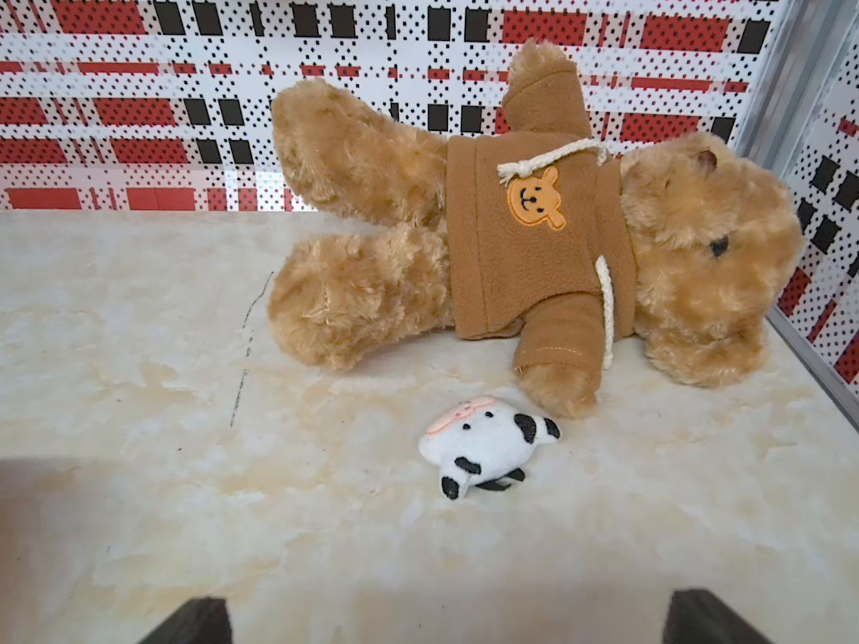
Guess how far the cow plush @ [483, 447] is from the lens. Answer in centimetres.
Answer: The cow plush @ [483, 447] sits about 23.2 cm away.
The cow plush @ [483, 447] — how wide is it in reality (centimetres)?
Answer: I'd say 5.9 cm.
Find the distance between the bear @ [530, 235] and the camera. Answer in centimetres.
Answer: It's 26.6 cm away.
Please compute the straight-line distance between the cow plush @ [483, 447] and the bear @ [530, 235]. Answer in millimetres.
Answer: Around 113 mm, point to point.
